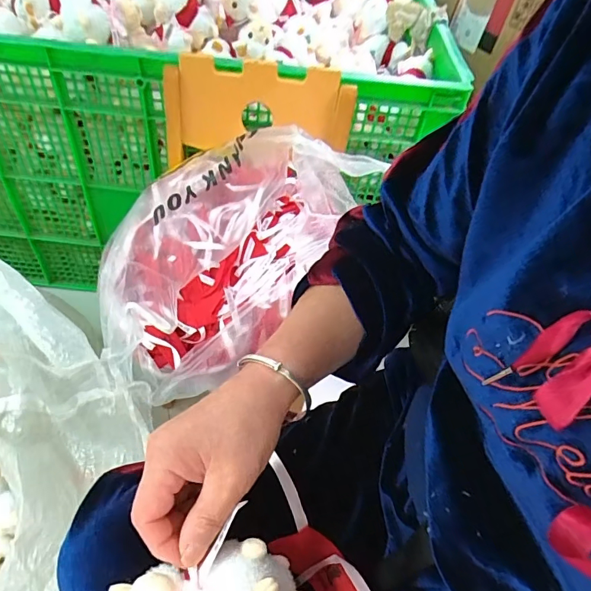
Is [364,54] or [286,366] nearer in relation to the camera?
[286,366]

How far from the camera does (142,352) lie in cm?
62.2

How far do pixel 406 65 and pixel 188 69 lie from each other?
0.413 m

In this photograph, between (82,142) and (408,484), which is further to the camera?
(82,142)

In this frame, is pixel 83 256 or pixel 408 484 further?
pixel 83 256

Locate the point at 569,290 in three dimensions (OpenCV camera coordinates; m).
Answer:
(0.140, -0.001, 0.243)

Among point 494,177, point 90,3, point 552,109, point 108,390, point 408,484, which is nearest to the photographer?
point 552,109

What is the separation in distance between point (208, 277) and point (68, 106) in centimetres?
38.2

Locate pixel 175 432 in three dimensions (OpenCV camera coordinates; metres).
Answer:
(-0.076, 0.086, 0.262)

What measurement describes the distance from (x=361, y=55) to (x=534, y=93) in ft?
2.904

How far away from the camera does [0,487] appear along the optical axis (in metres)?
0.627

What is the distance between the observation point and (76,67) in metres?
0.690

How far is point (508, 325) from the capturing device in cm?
26.8

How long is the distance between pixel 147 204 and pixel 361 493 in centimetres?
54.8

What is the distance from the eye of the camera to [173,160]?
2.770 ft

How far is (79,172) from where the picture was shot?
830 millimetres

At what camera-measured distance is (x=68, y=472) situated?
0.638m

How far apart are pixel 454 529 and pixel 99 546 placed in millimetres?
246

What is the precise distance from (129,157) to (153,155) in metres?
0.045

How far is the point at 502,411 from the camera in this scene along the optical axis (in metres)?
0.267

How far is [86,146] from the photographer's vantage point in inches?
31.70

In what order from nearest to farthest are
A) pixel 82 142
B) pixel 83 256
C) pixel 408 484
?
1. pixel 408 484
2. pixel 82 142
3. pixel 83 256

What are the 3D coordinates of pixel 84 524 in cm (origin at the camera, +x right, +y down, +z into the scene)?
(-15.4, 16.7, 29.2)
